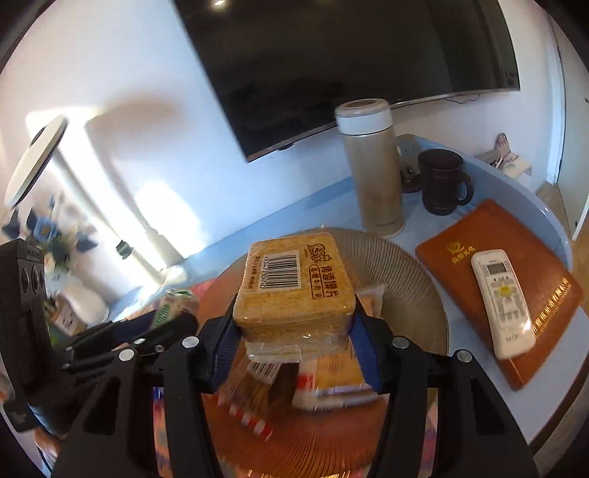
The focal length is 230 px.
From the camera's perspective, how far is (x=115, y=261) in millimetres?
423

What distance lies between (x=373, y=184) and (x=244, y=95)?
8.34 inches

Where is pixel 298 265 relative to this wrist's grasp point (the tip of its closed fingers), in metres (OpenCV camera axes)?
(0.001, -0.025, -0.007)

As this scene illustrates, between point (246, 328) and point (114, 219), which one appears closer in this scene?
point (246, 328)

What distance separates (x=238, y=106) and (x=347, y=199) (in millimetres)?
267

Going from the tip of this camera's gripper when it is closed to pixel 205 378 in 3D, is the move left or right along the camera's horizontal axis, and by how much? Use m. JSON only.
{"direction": "left", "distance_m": 0.030}

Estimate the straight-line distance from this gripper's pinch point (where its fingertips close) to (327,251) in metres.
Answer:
0.037

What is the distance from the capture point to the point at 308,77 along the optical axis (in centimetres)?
26.2

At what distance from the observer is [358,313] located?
0.099m

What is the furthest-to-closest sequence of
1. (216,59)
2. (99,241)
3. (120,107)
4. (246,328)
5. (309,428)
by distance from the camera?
1. (99,241)
2. (120,107)
3. (216,59)
4. (309,428)
5. (246,328)

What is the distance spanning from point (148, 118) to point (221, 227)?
0.275 metres

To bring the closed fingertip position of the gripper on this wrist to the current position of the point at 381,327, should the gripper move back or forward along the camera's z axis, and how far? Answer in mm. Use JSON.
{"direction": "back", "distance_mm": 42}

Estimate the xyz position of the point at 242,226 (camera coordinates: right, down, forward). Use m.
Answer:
(-0.114, -0.037, 0.485)

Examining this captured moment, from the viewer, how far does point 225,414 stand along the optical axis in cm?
16.1

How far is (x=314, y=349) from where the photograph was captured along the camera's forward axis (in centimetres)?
10.9

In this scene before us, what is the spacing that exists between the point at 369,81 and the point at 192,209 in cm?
40.4

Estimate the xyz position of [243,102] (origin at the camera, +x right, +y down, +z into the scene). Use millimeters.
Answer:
(-69, -192, 263)

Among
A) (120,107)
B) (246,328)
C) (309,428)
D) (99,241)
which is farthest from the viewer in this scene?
(99,241)

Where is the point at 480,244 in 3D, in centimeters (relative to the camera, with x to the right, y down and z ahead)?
(24.4, 0.1, 22.6)

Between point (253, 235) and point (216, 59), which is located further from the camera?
point (253, 235)

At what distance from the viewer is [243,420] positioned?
0.522ft

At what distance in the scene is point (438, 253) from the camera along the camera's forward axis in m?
0.249

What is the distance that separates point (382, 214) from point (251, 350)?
10.33 inches

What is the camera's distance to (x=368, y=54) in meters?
0.254

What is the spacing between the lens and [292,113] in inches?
11.36

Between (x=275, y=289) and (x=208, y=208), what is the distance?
1.246 ft

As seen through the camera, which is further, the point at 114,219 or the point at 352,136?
the point at 114,219
